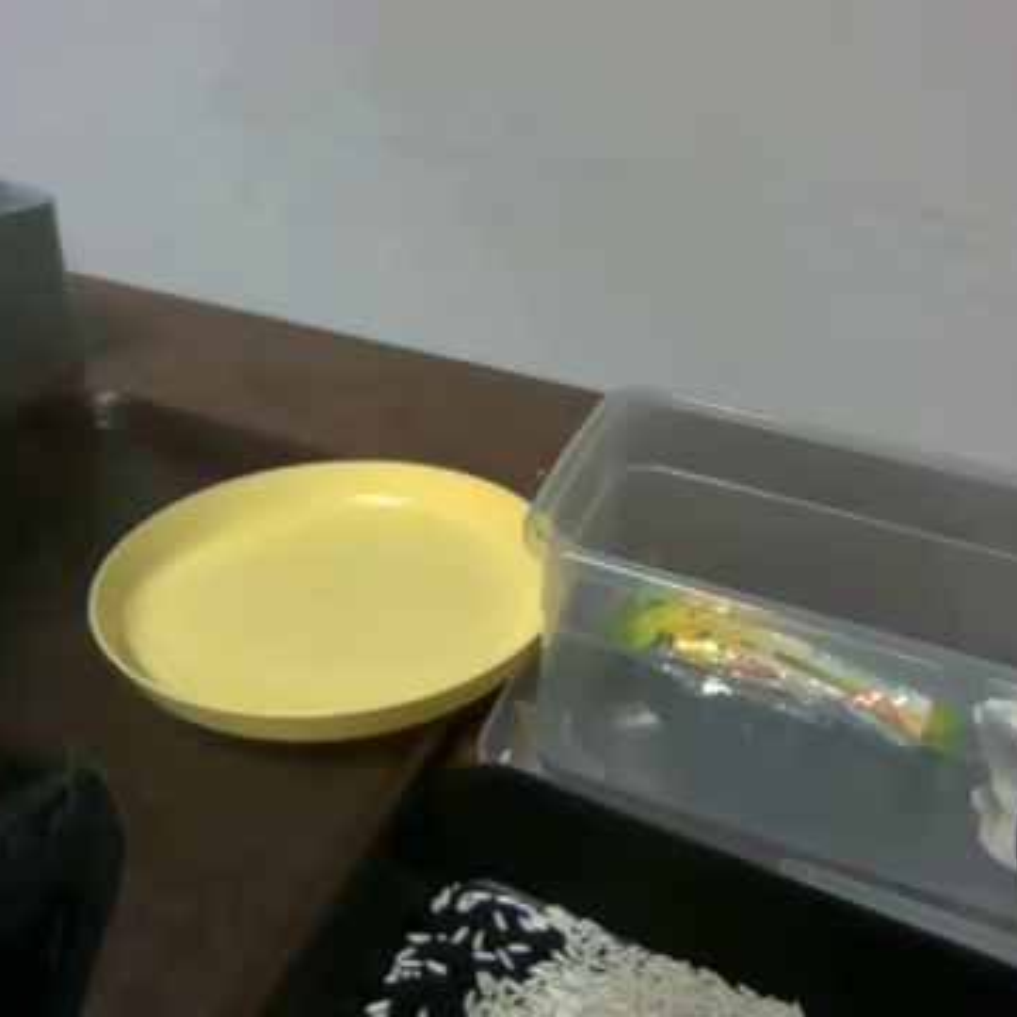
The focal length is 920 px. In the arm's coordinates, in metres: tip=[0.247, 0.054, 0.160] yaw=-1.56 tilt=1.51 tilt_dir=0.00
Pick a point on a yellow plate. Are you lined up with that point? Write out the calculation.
Yellow plate: at (317, 603)
Spot straight below the gripper: below the image
Offset right in the image ≈ -0.084 m
Offset up in the image ≈ 0.252 m
Image right, in the arm's axes = (cos(yaw), sin(yaw)) = (cos(-1.56), sin(-1.56)) = (0.011, -1.000)
Image up, in the arm's axes = (-sin(yaw), cos(yaw)) = (1.000, 0.011)
Move = offset right * image right + offset up * image up = -0.084 * (0.011, -1.000) + 0.252 * (1.000, 0.011) = (0.251, 0.087) m
Target = tip + move = (0.247, 0.054) + (0.251, 0.087) = (0.498, 0.141) m
Length of the move = sqrt(0.251^2 + 0.087^2) = 0.266 m
Lined up (within 0.02 m)? 0.266 >= 0.02, so no
